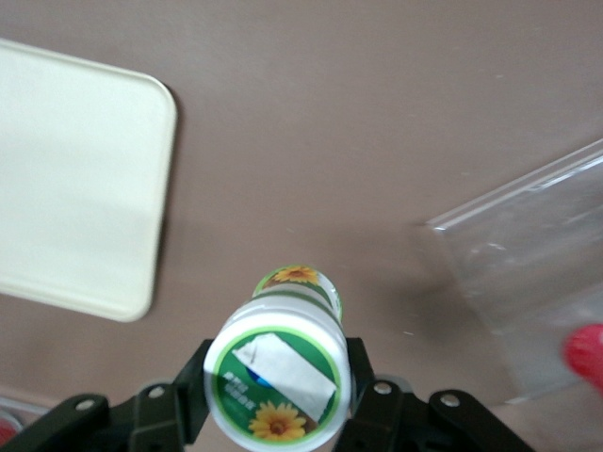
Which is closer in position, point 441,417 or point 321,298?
point 441,417

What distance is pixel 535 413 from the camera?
41.8 cm

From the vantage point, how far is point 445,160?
362mm

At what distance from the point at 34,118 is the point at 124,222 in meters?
0.140

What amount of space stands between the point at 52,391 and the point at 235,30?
0.479 meters

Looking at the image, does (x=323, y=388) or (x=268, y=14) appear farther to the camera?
(x=268, y=14)

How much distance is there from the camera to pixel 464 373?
41.2cm

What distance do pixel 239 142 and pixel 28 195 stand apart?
0.243 metres

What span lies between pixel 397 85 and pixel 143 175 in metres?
0.274

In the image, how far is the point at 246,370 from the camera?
12.7 centimetres

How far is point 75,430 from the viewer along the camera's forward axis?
91mm

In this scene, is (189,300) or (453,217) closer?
(453,217)

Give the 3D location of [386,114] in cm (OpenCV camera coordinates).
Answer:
(8.0, -11.0, 35.6)

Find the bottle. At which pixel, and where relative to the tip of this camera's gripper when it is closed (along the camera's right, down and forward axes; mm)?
(283, 377), offset (2, 0, -28)

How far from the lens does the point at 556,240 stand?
0.372 meters

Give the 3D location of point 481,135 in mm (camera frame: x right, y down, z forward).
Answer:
(173, -90, 355)

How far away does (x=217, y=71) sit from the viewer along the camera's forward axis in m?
0.356

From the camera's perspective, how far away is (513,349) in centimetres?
40.2
